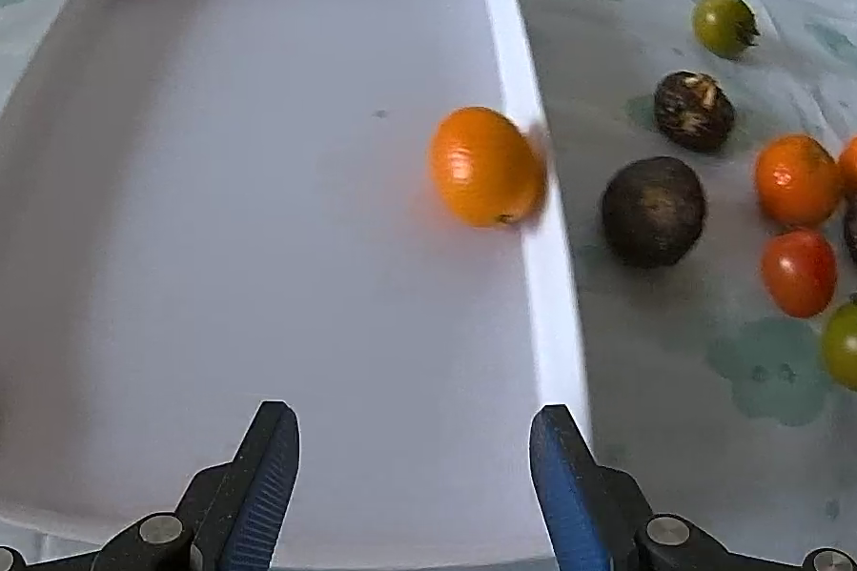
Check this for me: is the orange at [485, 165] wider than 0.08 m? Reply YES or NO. NO
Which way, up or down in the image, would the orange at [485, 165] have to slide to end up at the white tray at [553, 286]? down
